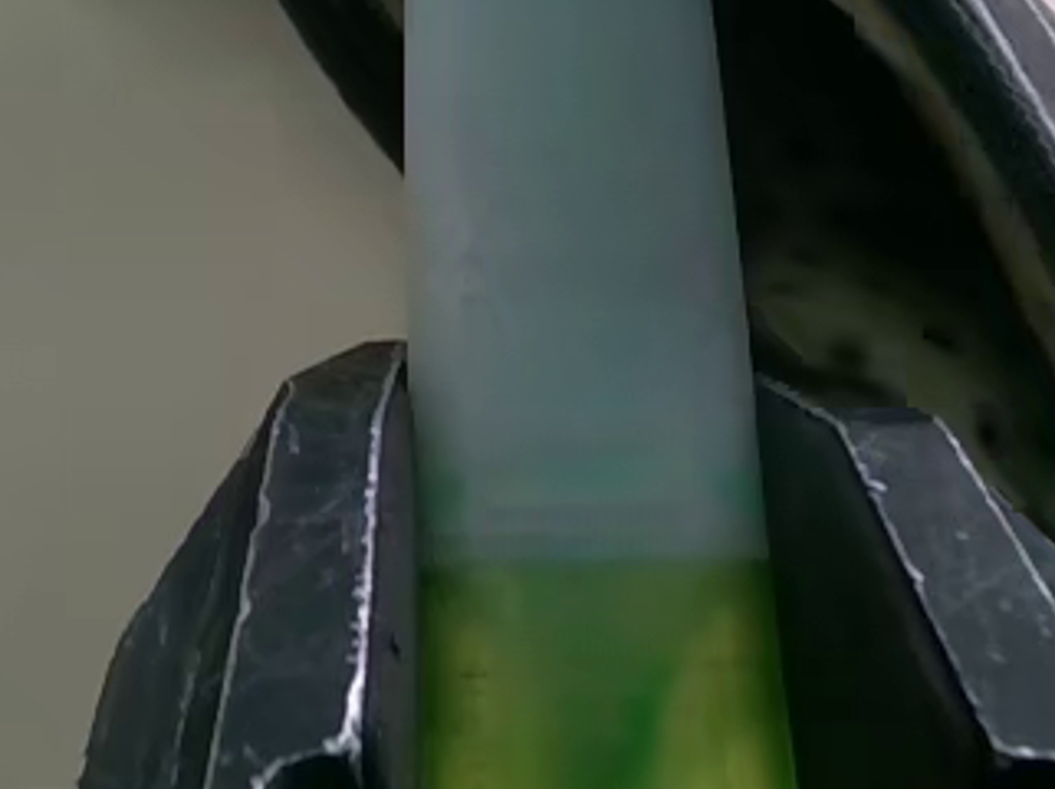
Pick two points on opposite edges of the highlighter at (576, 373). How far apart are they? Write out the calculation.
Physical size: about 2.3 cm
Edges: (412, 377), (751, 369)
Apparent size = sqrt((751 - 412)^2 + (377 - 369)^2) = 339 px
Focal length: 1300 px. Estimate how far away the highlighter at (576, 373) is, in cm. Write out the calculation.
Depth = focal length * physical size / apparent size = 1300 * 2.3 / 339 = 8.8 cm
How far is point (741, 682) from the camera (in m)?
0.080
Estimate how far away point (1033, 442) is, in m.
0.105
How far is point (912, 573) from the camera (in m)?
0.066
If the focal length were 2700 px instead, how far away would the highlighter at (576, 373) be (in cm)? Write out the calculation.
Depth = focal length * physical size / apparent size = 2700 * 2.3 / 339 = 18.3 cm
